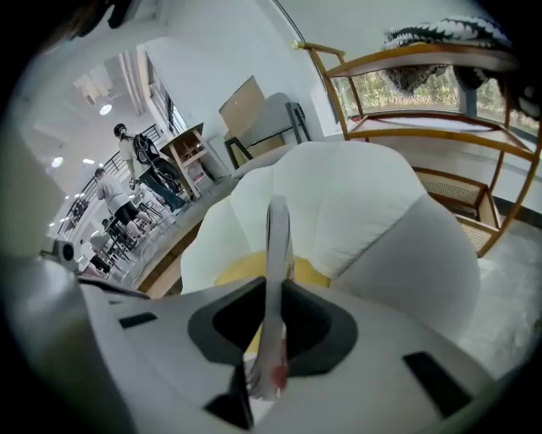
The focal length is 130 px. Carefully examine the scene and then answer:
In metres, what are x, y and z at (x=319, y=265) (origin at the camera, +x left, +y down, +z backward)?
(-0.132, 0.148, -0.367)

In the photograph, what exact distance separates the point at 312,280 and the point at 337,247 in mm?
131

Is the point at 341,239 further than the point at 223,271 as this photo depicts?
No

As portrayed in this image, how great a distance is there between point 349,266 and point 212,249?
0.494 m

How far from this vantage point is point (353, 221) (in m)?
0.259

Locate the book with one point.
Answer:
[276, 242]

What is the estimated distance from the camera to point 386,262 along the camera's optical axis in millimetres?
180

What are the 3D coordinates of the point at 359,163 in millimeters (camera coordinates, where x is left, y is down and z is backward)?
(-193, -125, -255)

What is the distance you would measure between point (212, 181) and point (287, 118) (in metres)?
1.616

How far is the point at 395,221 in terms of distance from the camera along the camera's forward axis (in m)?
0.190

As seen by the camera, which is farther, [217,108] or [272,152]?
[217,108]

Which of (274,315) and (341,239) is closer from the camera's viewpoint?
(274,315)

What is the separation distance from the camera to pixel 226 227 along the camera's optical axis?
52.9cm

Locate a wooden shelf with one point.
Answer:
(423, 93)

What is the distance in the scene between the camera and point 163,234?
1202mm

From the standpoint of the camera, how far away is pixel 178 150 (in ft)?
4.555

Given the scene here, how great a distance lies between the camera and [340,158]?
11.63 inches

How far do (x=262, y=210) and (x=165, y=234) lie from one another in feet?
4.640

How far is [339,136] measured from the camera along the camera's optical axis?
0.650 meters
